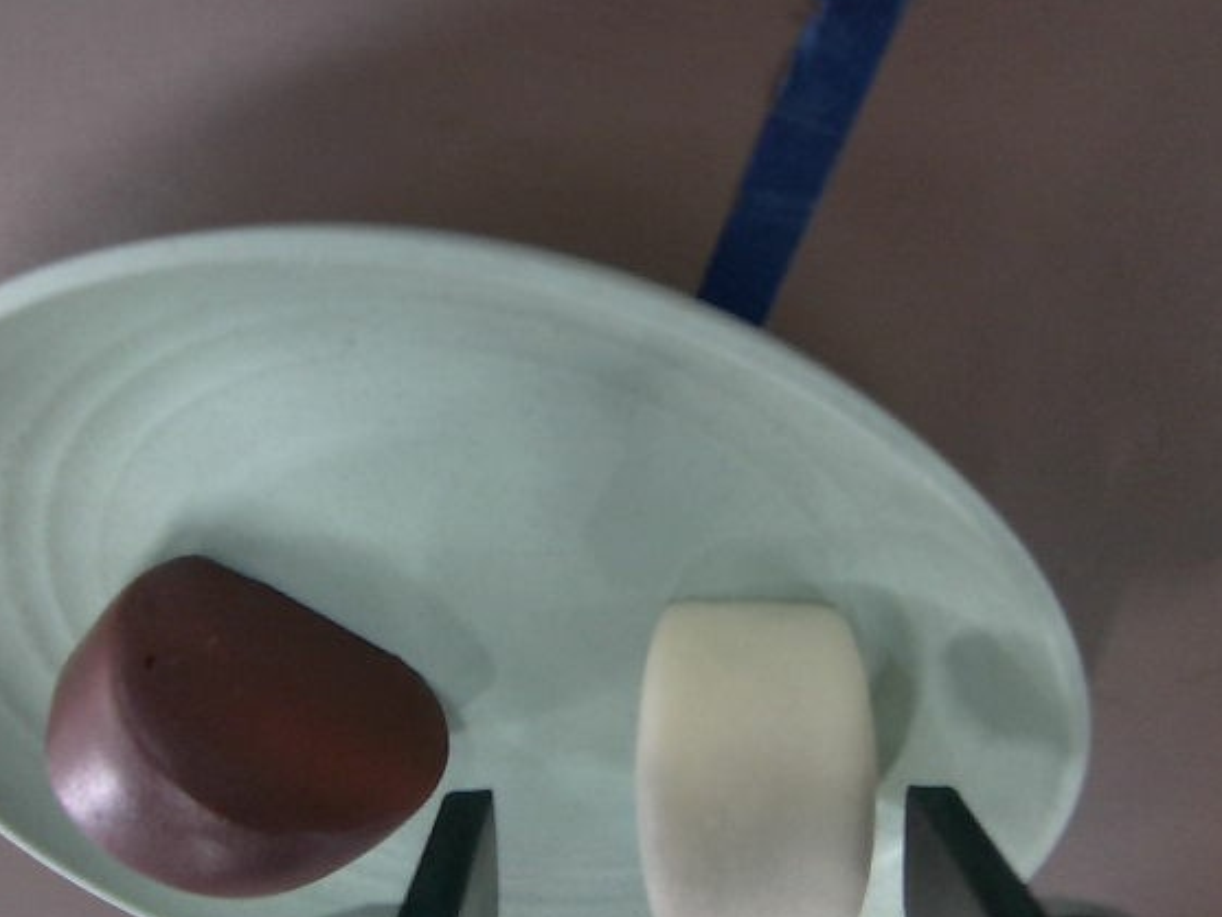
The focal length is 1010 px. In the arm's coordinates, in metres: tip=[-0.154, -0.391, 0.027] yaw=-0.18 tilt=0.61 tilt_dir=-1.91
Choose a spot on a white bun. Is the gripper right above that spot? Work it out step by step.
White bun: pixel (755, 768)
Where the gripper would land: (696, 839)
Gap right in the image ≈ 0.007 m
Gap up in the image ≈ 0.021 m
Image right, in the arm's axes = (cos(yaw), sin(yaw)) = (cos(-0.18), sin(-0.18)) = (0.984, -0.179)
Image up, in the arm's axes = (-sin(yaw), cos(yaw)) = (0.179, 0.984)
Move = gap right × image right + gap up × image up = 0.007 × (0.984, -0.179) + 0.021 × (0.179, 0.984) = (0.011, 0.019) m
Goal = tip + move = (-0.154, -0.391) + (0.011, 0.019) = (-0.143, -0.372) m
Distance to move = √(0.011² + 0.019²) = 0.022 m
Lined up (within 0.02 m)? 0.022 ≥ 0.02, so no
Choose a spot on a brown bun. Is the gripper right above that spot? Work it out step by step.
Brown bun: pixel (240, 729)
Where the gripper would land: (696, 839)
Gap right in the image ≈ -0.071 m
Gap up in the image ≈ 0.018 m
Image right, in the arm's axes = (cos(yaw), sin(yaw)) = (cos(-0.18), sin(-0.18)) = (0.984, -0.179)
Image up, in the arm's axes = (-sin(yaw), cos(yaw)) = (0.179, 0.984)
Move = gap right × image right + gap up × image up = -0.071 × (0.984, -0.179) + 0.018 × (0.179, 0.984) = (-0.067, 0.030) m
Goal = tip + move = (-0.154, -0.391) + (-0.067, 0.030) = (-0.221, -0.361) m
Distance to move = √((-0.067)² + 0.030²) = 0.073 m
Lined up (within 0.02 m)? 0.073 ≥ 0.02, so no
